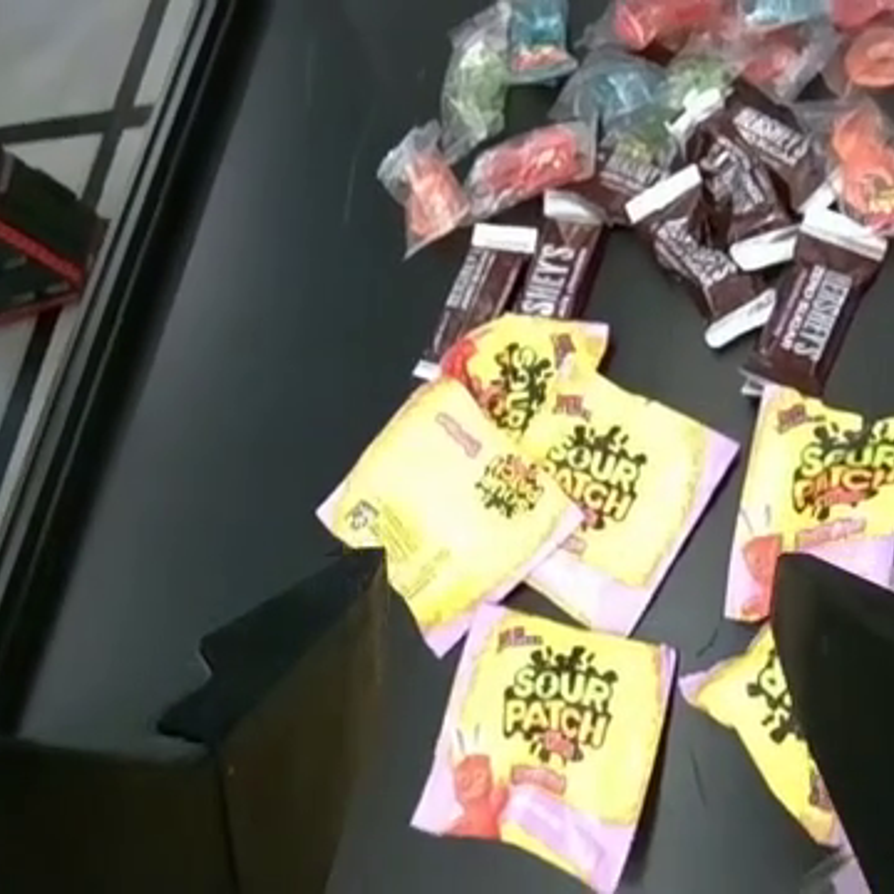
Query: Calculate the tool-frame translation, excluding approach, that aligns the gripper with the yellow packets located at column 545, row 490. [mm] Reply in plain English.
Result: To center the yellow packets located at column 545, row 490 on the tool axis, the gripper moves 2 mm to the right and 57 mm down.
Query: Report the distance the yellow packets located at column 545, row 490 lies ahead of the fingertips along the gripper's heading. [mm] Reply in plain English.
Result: The fingertips would draw level with the yellow packets located at column 545, row 490 after a forward move of 174 mm.
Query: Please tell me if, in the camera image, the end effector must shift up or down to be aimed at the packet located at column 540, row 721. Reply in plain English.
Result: To point right at the packet located at column 540, row 721, the image-frame shift for the gripper is down.
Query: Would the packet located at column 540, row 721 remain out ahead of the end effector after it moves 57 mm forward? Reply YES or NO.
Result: YES
